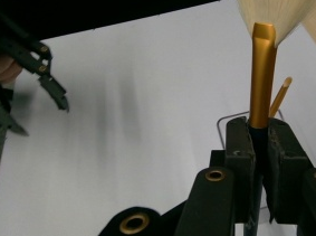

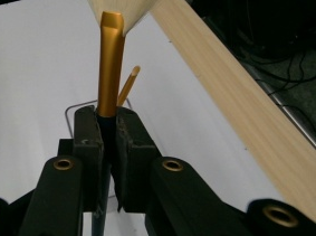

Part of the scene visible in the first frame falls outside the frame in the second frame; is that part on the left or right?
Left
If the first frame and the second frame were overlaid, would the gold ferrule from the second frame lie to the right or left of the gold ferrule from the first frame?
Left
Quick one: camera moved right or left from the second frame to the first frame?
Left
